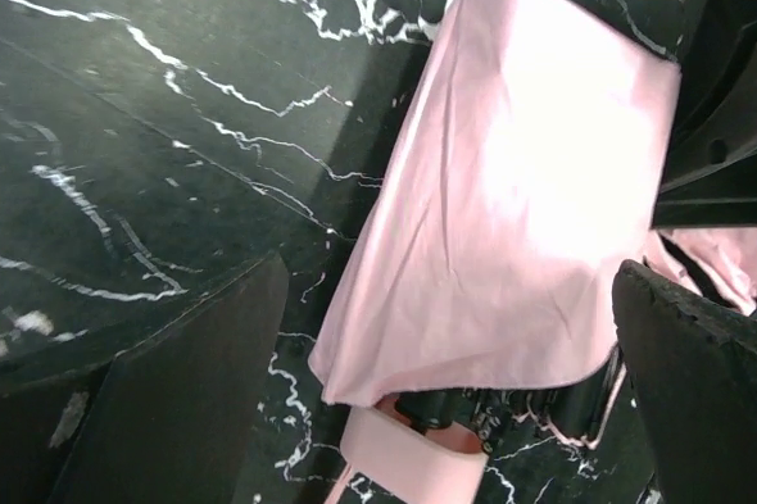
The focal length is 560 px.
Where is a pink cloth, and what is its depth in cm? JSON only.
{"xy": [510, 221], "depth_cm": 16.1}
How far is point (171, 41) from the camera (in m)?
0.176
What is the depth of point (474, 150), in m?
0.163
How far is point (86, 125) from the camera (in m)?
0.169
